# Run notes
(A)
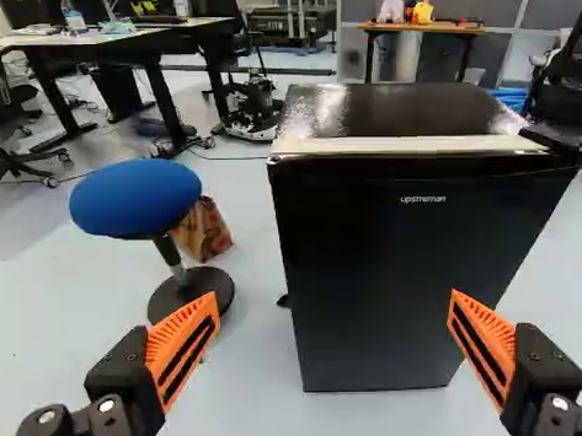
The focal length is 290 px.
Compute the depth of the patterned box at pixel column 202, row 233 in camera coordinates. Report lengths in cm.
130.3 cm
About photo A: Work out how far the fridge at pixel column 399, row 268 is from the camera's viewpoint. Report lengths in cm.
51.9 cm
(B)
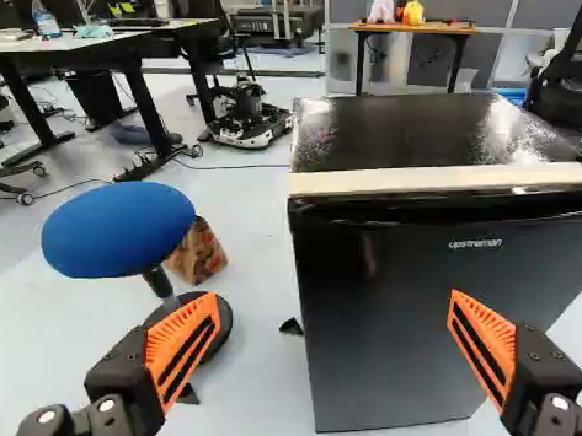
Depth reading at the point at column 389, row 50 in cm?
293.4 cm
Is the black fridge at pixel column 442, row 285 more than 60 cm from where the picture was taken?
no
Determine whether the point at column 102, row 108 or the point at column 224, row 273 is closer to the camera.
the point at column 224, row 273
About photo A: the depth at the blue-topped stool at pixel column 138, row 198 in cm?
75.8 cm
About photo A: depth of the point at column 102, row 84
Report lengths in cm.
297.8 cm
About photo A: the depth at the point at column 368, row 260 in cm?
51.4 cm
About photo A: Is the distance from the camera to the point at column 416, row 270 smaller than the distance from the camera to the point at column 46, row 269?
yes
